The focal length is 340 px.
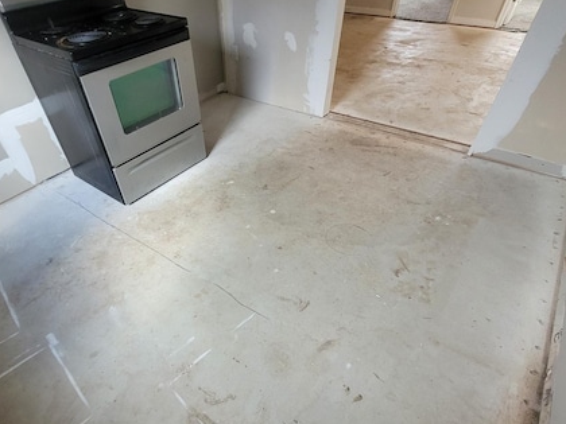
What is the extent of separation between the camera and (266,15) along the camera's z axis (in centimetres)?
265

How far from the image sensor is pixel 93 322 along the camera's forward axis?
1306 millimetres

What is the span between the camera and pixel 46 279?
1.47 m

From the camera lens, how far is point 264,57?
112 inches

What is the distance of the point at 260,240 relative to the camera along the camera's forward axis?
172cm

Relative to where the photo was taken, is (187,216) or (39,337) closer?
(39,337)

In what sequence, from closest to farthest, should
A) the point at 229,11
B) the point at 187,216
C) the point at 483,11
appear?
1. the point at 187,216
2. the point at 229,11
3. the point at 483,11

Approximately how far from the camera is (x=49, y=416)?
1020 millimetres

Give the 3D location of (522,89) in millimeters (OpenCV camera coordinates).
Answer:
(1244, -629, 2039)

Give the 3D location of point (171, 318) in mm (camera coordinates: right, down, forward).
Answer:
(-479, 456, 1344)

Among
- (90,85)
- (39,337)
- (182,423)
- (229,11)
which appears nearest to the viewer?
(182,423)

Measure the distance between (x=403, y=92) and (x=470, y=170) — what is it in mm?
1218

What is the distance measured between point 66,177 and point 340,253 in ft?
5.98

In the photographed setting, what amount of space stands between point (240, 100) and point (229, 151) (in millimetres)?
920

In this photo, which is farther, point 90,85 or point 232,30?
point 232,30

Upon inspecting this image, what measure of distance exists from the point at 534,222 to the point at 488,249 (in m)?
0.35

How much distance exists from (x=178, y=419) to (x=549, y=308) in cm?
151

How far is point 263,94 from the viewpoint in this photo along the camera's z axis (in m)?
3.05

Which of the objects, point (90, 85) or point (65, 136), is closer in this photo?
point (90, 85)

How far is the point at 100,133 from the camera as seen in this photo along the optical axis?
1.61m

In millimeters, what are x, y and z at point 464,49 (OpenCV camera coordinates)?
(1908, -1723, 4128)

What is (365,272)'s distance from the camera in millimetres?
1579

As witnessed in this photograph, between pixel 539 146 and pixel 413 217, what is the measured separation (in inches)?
35.2
